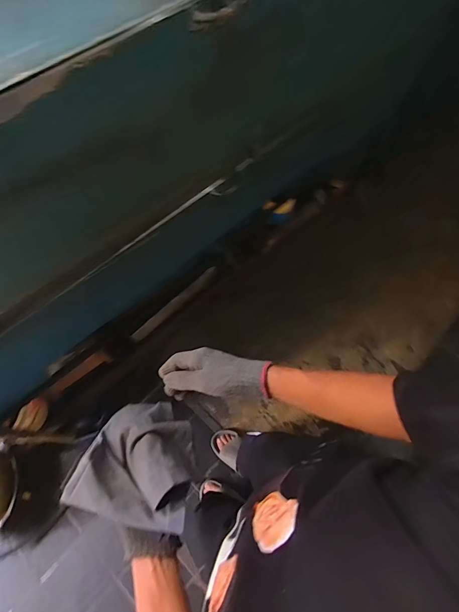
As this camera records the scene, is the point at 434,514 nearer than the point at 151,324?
Yes

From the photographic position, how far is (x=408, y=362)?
4.902 ft

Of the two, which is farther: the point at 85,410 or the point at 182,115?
the point at 85,410

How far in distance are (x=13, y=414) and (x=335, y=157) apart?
5.487ft

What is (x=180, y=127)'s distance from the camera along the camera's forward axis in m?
0.674

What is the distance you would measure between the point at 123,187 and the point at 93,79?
0.198 metres

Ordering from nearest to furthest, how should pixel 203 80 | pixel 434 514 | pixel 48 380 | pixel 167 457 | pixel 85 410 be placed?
pixel 434 514
pixel 167 457
pixel 203 80
pixel 48 380
pixel 85 410

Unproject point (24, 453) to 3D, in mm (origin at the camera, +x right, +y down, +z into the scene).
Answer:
(-833, 600, 1327)

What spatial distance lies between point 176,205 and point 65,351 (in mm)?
751

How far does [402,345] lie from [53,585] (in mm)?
1716

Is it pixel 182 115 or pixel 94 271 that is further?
pixel 94 271

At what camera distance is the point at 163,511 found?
46.0 cm

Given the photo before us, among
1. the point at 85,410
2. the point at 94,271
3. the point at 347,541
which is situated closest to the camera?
the point at 347,541

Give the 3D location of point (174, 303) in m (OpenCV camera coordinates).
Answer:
(-0.245, -0.012, 1.439)

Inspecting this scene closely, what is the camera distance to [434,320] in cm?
151.8

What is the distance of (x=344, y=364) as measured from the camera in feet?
4.830

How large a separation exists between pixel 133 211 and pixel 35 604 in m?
1.465

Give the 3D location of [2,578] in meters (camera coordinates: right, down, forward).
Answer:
(-0.858, 1.026, 1.230)

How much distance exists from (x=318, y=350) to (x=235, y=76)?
115.7 cm

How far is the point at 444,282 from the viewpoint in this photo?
1.417 m

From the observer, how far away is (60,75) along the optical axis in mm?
404

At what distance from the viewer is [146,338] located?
1.410 meters

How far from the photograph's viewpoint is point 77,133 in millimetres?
661
